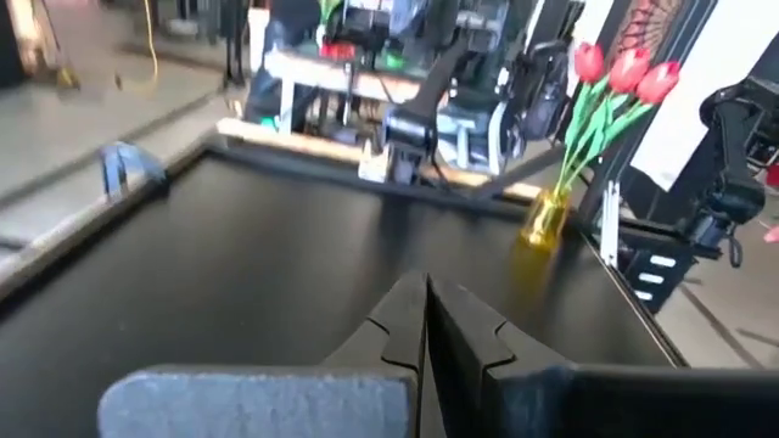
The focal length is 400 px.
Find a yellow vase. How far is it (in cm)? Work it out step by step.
Position in the image: (548, 214)
Edge pixels: (536, 249), (553, 191)
Apparent span = √((553 − 536)² + (249 − 191)²) = 60 px
True span ≈ 9.9 cm
Distance from the camera = focal length × true span / apparent span = 400 × 9.9 / 60 = 66.0 cm
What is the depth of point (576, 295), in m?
0.57
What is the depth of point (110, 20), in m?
5.07
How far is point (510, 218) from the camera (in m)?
0.73
